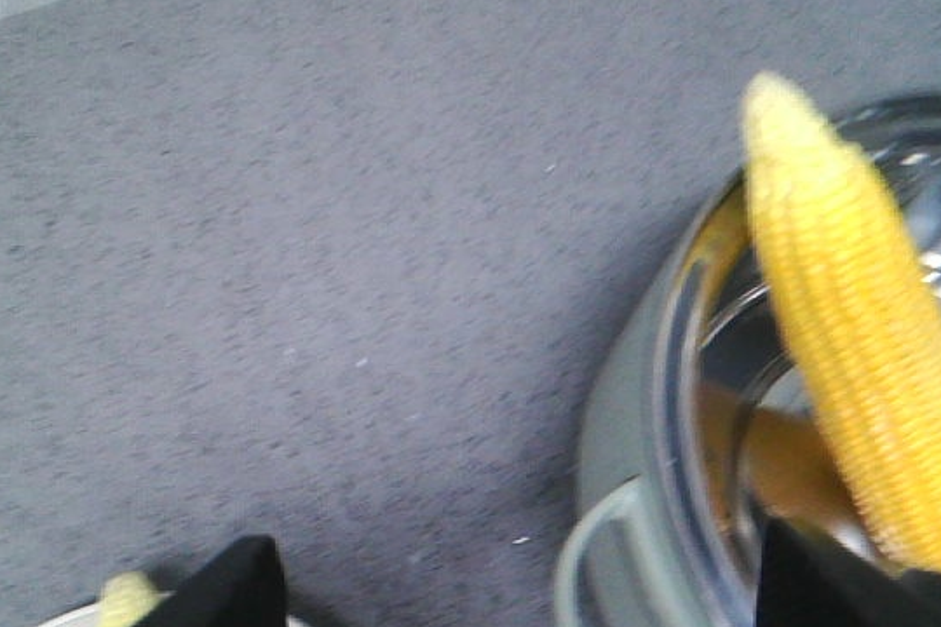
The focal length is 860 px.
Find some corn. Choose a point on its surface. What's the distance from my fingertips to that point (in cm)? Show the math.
Where the fingertips would meet: at (523, 583), depth ≈ 12.0 cm
Corn: at (917, 451), depth ≈ 28.1 cm
Forward = object depth − fingertip depth = 28.1 − 12.0 = 16.1 cm
Right of the fingertips ≈ 12.7 cm
Down from the fingertips ≈ -0.3 cm
Distance = √(forward² + right² + down²) = √(16.1² + 12.7² + (-0.3)²) = 20.5 cm
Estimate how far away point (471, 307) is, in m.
0.42
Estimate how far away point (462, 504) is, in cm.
38.0
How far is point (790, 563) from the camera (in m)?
0.11
